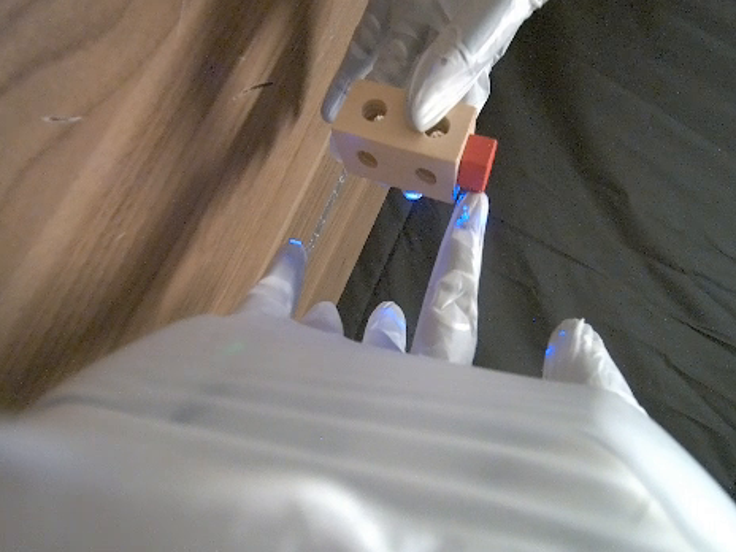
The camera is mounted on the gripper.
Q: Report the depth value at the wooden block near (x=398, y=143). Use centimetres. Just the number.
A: 15.6
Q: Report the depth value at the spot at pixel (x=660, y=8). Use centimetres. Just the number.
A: 75.8
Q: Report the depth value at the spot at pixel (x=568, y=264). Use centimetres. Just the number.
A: 65.7
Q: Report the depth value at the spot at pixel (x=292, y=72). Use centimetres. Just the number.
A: 25.3
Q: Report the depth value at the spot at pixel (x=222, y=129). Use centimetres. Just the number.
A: 21.5
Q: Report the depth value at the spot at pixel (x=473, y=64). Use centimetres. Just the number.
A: 14.6
